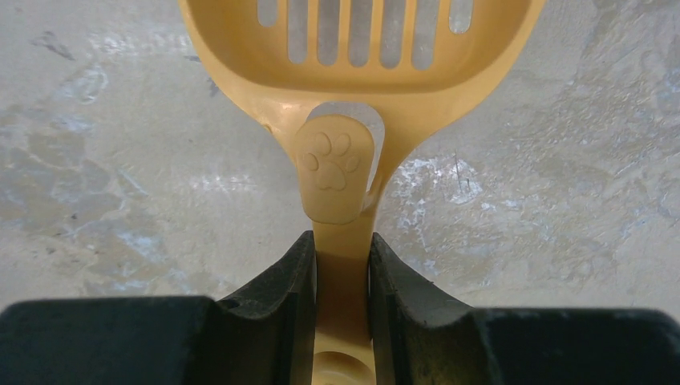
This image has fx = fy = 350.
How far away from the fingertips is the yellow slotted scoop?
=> The yellow slotted scoop is 6.0 centimeters away.
